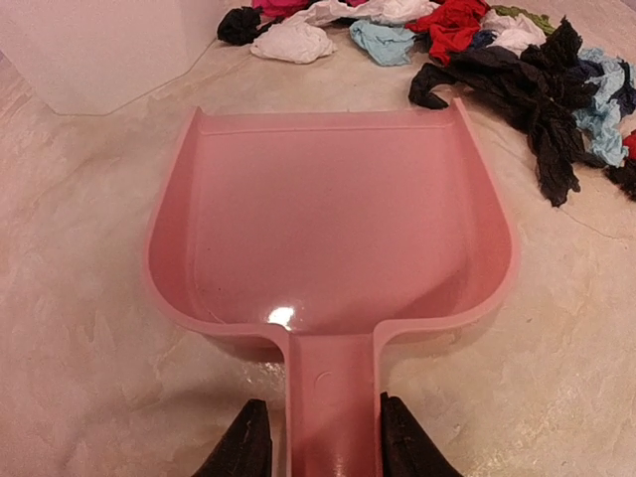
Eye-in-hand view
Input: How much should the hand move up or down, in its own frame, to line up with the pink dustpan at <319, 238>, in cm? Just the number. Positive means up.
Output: 2.3
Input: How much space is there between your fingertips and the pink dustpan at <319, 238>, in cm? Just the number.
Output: 7.3
